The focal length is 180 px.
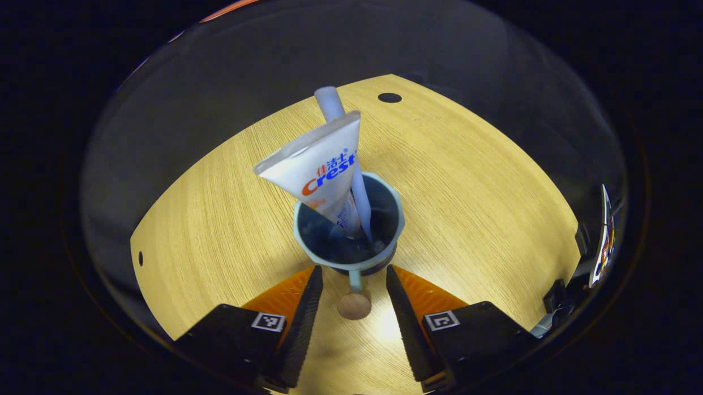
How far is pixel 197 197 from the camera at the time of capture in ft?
1.077

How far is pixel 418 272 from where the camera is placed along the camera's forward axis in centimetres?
22.0

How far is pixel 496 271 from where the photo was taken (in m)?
0.197

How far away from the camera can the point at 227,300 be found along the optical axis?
22.2 centimetres
